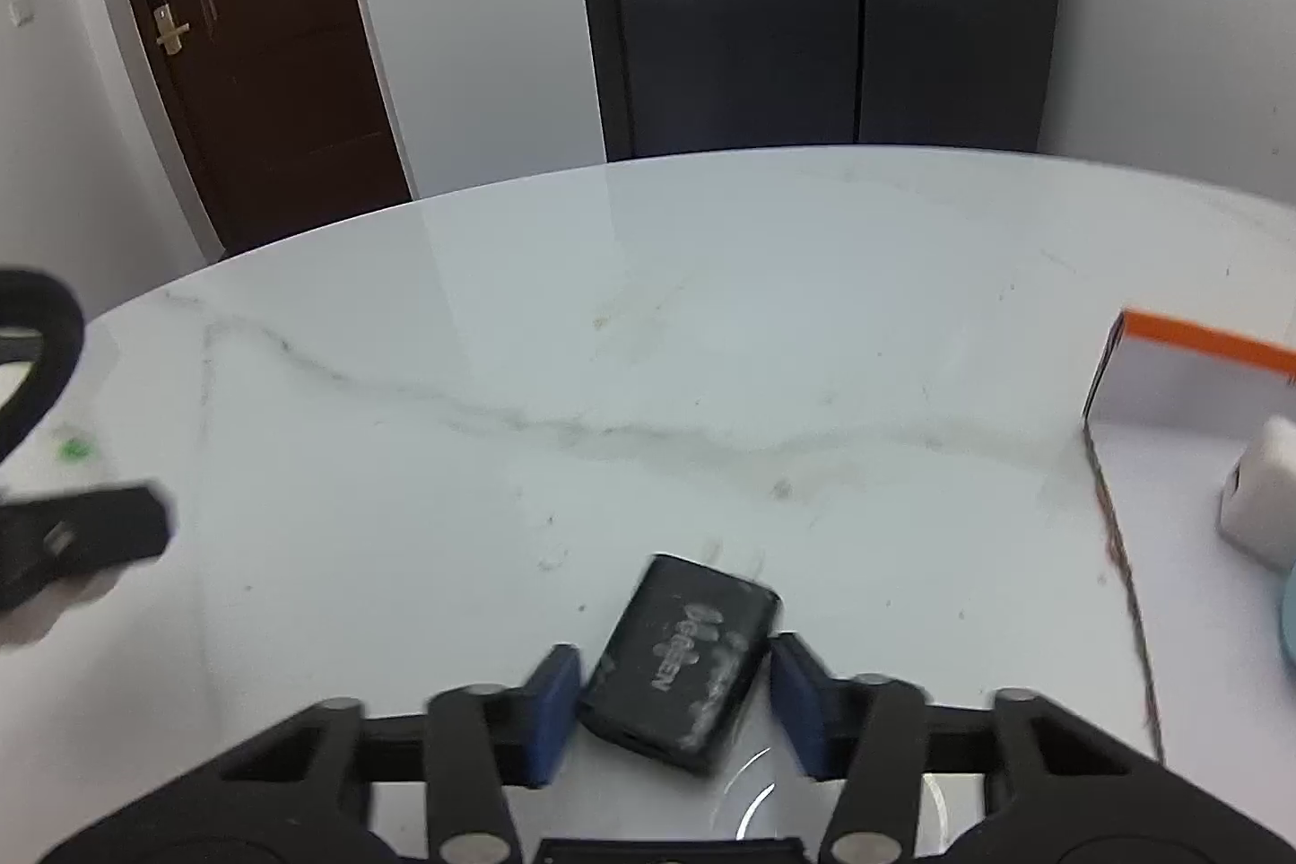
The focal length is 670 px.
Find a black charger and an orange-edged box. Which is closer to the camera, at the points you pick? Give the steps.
Black charger: pixel (681, 663), depth ≈ 14.0 cm
Orange-edged box: pixel (1205, 380), depth ≈ 18.7 cm
Compare the depths: 14.0 < 18.7
Closer: black charger
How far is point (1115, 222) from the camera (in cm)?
31.7
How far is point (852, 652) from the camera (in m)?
0.17
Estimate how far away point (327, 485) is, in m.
0.22
